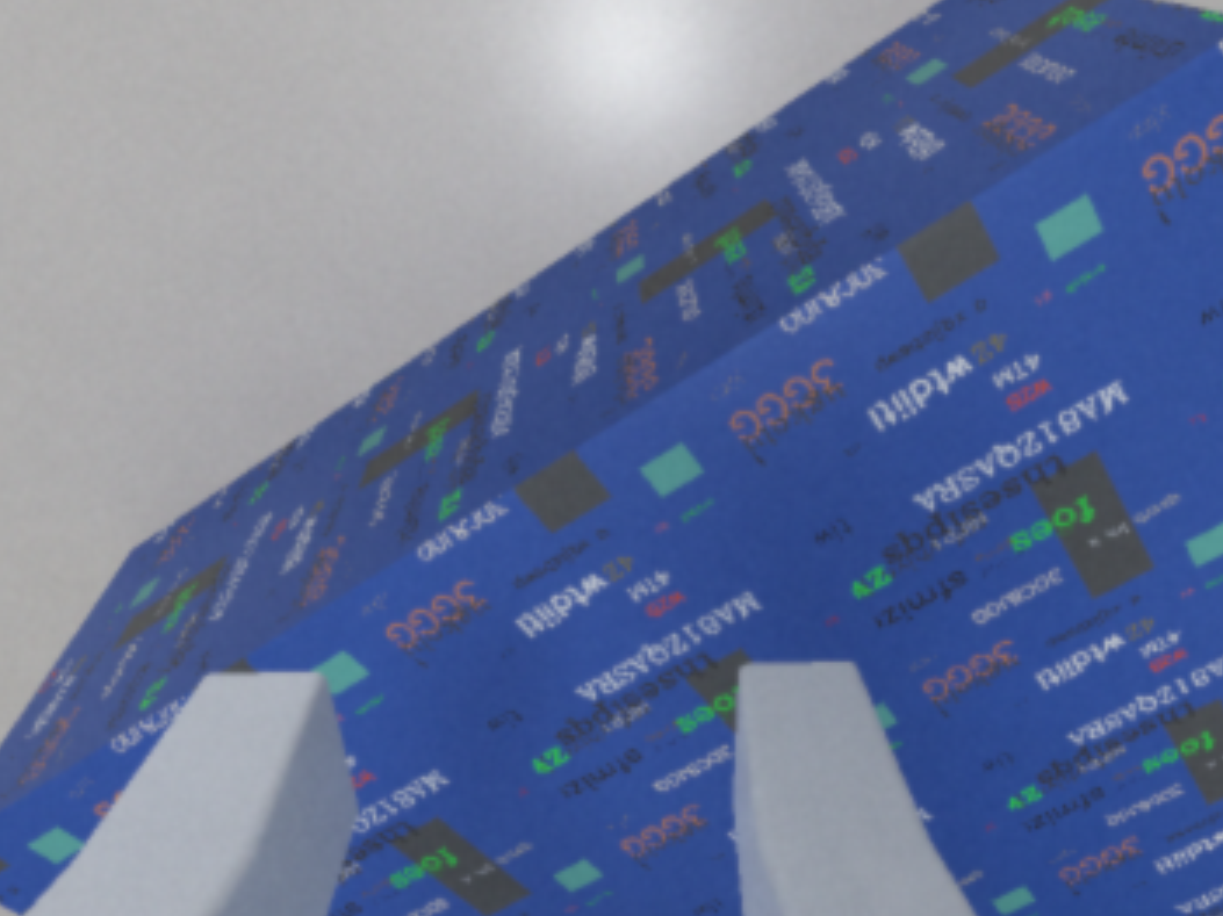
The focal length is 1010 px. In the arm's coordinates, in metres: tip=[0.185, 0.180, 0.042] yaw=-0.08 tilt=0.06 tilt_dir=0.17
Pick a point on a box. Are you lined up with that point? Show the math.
Box: at (879, 458)
Spot straight below the gripper: (567, 243)
Offset right in the picture ≈ 0.041 m
Offset up in the picture ≈ -0.003 m
Picture right, in the arm's axes = (cos(yaw), sin(yaw)) = (cos(-0.08), sin(-0.08)) = (0.997, -0.080)
Picture up, in the arm's axes = (-sin(yaw), cos(yaw)) = (0.080, 0.997)
Move = offset right × picture right + offset up × picture up = 0.041 × (0.997, -0.080) + (-0.003) × (0.080, 0.997) = (0.041, -0.006) m
New position = tip + move = (0.185, 0.180) + (0.041, -0.006) = (0.226, 0.174) m
Length of the move = √(0.041² + (-0.006)²) = 0.041 m
Lined up (within 0.02 m)? 0.041 ≥ 0.02, so no
